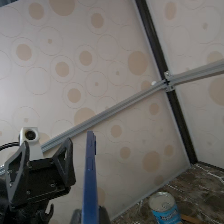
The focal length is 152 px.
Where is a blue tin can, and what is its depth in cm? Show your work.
Location: (167, 216)
Endpoints: (154, 219), (178, 210)
Size in the image = sqrt((178 - 154)^2 + (219 - 210)^2) = 26 px
Real size ≈ 8.0 cm
Distance from the camera = focal length * real size / size in the image = 152 * 8.0 / 26 = 46.8 cm
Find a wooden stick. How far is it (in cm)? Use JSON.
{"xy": [195, 221], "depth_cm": 51.7}
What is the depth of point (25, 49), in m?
0.603
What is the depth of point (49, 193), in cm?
25.0
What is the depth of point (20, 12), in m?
0.588
